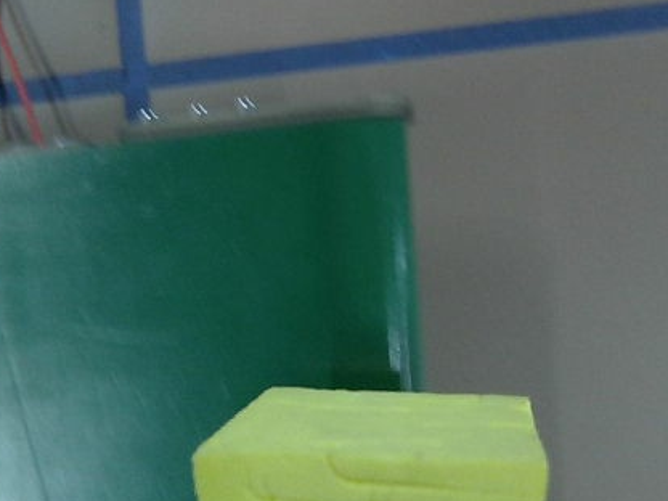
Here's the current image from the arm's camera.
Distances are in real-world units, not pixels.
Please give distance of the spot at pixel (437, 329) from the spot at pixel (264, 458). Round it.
15 centimeters or so.
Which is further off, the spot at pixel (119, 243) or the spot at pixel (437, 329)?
Farther: the spot at pixel (437, 329)
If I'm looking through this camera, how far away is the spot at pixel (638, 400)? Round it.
Maybe 27 centimeters.
